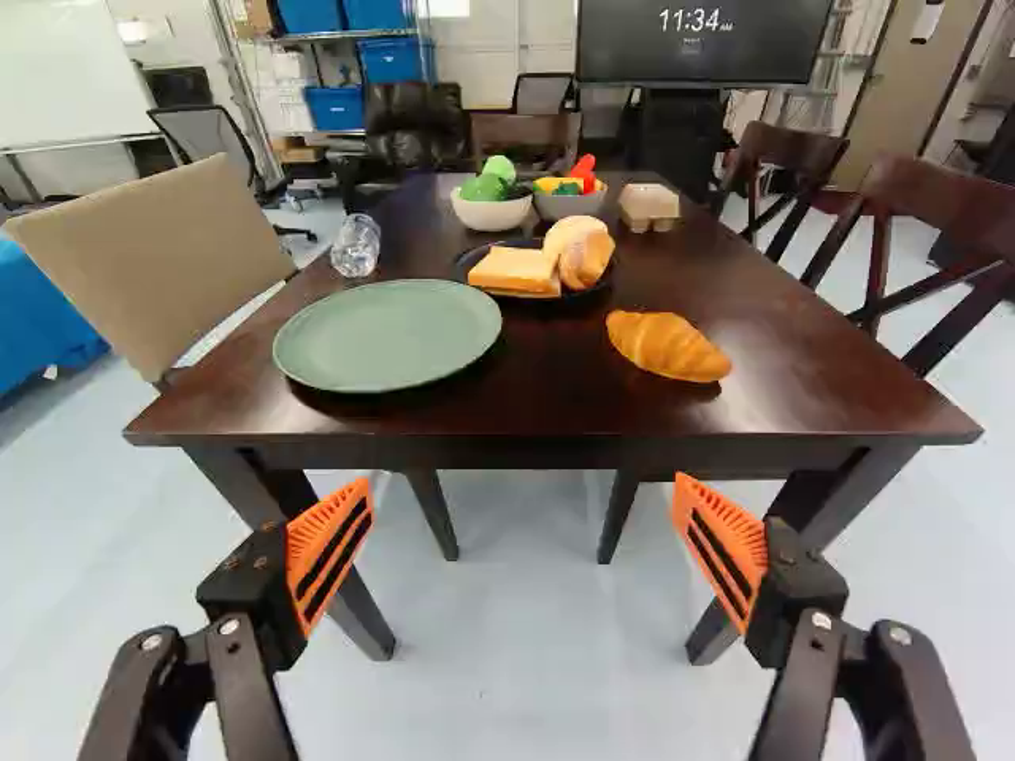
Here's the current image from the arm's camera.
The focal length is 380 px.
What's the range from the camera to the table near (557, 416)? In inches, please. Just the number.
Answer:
13.6
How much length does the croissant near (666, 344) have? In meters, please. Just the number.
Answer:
0.128
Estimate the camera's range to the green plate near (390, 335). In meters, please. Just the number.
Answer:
0.444
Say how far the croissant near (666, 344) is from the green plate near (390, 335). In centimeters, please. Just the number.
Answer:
30.5
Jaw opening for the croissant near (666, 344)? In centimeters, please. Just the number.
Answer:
6.5
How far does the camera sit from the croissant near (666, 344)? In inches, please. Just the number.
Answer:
14.8
